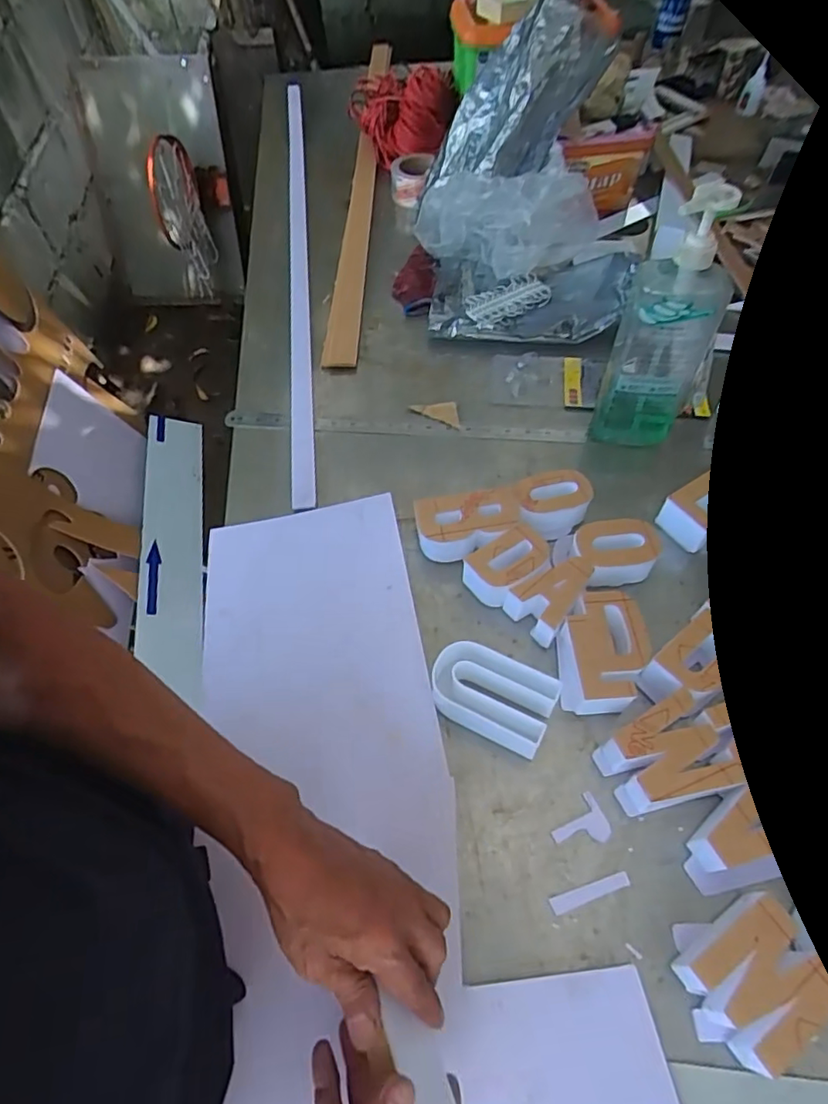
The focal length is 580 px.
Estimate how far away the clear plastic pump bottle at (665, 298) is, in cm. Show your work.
Opposite edges: (718, 180), (629, 447)
Actual span ≈ 30.7 cm
Apparent span = √((718 - 629)² + (447 - 180)²) = 281 px
Depth = focal length · actual span / apparent span = 580 · 30.7 / 281 = 63.4 cm
